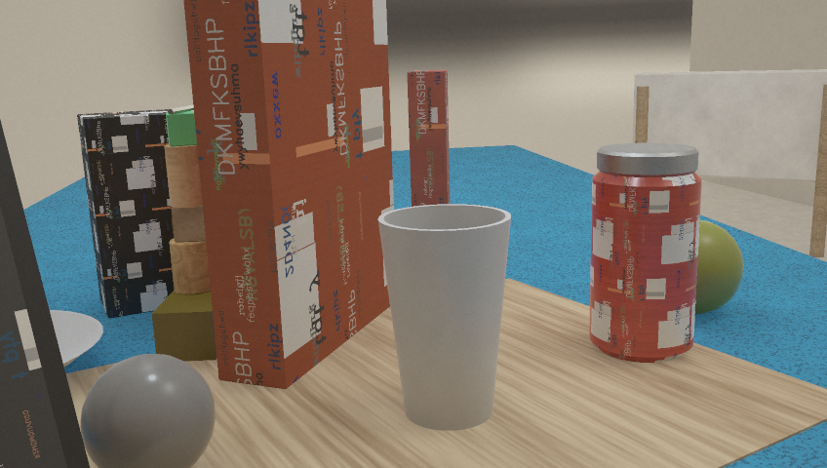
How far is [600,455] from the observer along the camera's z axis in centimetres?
39.3

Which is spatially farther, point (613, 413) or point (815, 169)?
point (815, 169)

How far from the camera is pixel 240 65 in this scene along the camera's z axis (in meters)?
0.446

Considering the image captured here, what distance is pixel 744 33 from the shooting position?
4.905 meters

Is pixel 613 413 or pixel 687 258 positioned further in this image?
pixel 687 258

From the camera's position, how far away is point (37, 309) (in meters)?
0.341

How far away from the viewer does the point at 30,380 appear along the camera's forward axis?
13.06 inches

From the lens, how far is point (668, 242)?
485mm

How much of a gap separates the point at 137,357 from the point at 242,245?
0.376ft

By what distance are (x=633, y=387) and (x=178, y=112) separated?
0.356 meters

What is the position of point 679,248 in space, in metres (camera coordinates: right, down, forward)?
(0.167, 0.009, 0.488)

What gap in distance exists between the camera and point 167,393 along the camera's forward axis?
1.177 feet

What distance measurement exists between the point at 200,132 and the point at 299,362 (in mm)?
158

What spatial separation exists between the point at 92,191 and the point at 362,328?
0.244m

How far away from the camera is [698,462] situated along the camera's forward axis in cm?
38.4

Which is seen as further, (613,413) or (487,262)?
(613,413)

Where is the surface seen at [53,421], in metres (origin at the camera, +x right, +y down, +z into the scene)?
(-0.155, 0.081, 0.333)
